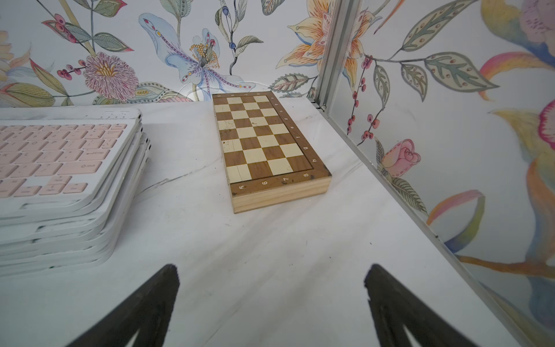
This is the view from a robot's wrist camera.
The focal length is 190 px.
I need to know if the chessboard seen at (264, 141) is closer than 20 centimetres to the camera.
no
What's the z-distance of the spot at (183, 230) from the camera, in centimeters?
20.2 centimetres
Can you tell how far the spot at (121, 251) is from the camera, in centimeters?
18.2 centimetres
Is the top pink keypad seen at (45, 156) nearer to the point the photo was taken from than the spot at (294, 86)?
yes
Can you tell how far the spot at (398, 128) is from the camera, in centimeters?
33.2 centimetres
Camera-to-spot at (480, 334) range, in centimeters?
16.0 centimetres
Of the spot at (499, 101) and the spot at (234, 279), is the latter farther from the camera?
no
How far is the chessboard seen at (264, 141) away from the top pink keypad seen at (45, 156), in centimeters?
22.8 centimetres
